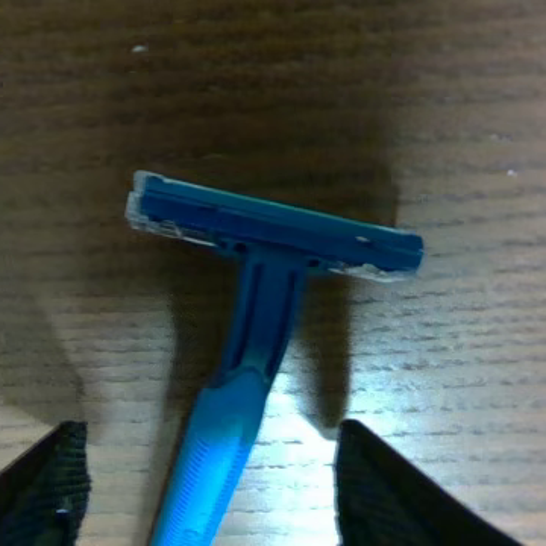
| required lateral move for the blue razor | right |
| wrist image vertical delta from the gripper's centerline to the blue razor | up: 0.044 meters |
